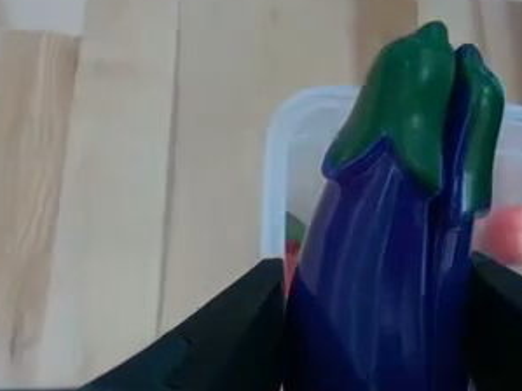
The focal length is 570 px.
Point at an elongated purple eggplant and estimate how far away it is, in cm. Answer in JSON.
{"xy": [374, 370], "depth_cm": 8.4}
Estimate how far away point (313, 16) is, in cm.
30.6
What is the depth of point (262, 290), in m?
0.088
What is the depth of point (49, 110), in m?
0.251
